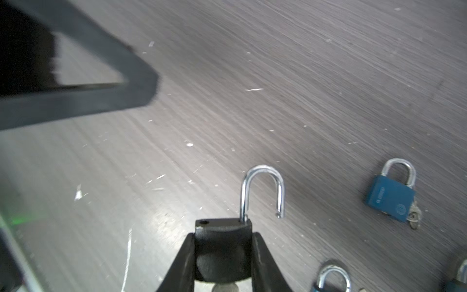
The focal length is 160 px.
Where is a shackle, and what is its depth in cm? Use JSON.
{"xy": [396, 160], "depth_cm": 18.5}
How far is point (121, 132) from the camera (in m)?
0.249
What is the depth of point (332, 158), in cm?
20.3
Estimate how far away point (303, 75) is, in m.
0.227
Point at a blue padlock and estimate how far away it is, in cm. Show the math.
Position in the image: (391, 196)
Edges: (384, 212), (409, 162)
Size in the image = √((409 − 384)² + (212 − 162)²) = 56 px
Actual size ≈ 6.2 cm
Distance from the camera = focal length × actual size / size in the image = 160 × 6.2 / 56 = 17.7 cm
